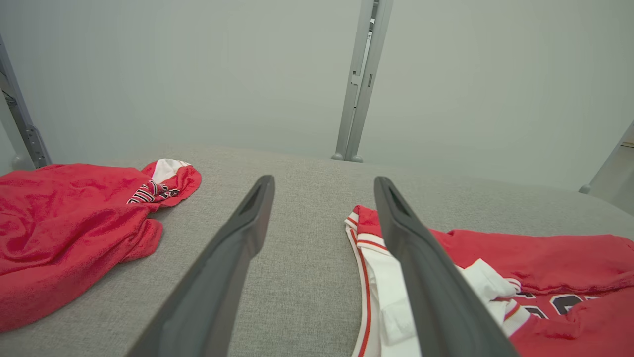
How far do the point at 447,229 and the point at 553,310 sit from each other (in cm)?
12.9

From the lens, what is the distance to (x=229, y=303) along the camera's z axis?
0.06m

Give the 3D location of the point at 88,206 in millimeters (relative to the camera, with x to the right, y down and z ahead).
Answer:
(-265, 42, 271)

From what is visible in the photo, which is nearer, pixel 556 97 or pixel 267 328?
pixel 267 328

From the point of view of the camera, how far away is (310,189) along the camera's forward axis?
365 millimetres

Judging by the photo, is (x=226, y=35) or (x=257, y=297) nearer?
(x=257, y=297)

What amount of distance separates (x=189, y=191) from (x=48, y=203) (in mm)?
151

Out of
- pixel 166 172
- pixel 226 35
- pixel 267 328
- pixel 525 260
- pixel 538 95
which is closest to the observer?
pixel 267 328

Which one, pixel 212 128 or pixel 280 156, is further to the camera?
pixel 212 128

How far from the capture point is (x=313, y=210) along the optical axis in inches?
12.63

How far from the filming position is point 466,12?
0.62 m

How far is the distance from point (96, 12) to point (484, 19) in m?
1.03

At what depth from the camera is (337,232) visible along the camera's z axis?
29.1 centimetres

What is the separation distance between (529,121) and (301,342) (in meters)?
0.96

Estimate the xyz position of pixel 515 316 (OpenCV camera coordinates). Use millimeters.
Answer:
(177, 129, 204)

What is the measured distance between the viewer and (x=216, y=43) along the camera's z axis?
0.65 meters

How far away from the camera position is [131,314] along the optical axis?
0.19m

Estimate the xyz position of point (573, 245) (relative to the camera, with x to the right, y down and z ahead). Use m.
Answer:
(0.321, 0.094, 0.284)

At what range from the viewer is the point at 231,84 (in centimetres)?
70.1

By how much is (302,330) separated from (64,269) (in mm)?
195

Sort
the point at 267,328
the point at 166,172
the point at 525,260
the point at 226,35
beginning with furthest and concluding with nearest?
the point at 226,35 > the point at 166,172 > the point at 525,260 > the point at 267,328

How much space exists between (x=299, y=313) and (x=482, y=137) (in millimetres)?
846

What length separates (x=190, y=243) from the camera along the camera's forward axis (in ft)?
0.83
